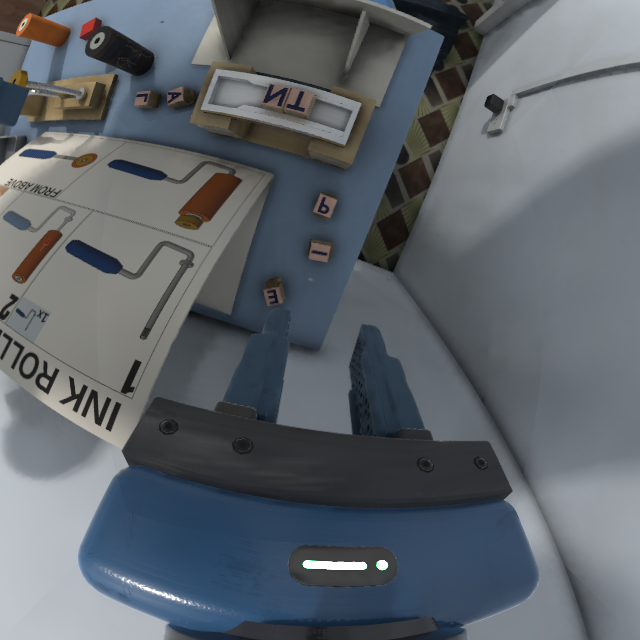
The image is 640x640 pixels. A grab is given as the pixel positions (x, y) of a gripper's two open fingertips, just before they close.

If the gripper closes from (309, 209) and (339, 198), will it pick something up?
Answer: Yes

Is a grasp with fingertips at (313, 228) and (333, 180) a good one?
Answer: Yes

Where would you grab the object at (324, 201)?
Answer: [[308, 198], [341, 211]]

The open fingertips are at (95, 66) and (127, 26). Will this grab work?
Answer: Yes

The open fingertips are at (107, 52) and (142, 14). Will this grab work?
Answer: No

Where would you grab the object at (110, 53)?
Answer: [[98, 69], [129, 27]]

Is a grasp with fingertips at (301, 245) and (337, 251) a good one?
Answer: Yes

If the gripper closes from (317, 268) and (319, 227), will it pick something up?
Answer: Yes

